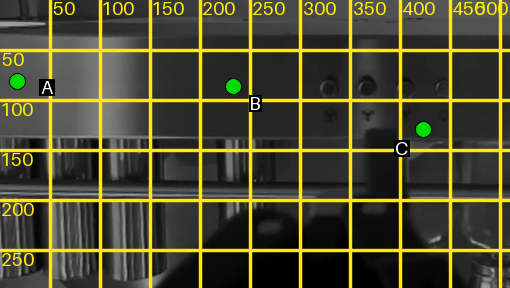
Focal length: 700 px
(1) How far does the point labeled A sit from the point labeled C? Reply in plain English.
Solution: Estimated: 18.6 cm.
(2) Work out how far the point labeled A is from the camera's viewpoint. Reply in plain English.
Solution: It's roughly 33.2 cm from the lens.
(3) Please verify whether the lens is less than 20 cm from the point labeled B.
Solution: no
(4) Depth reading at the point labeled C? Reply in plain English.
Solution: 31.1 cm or so.
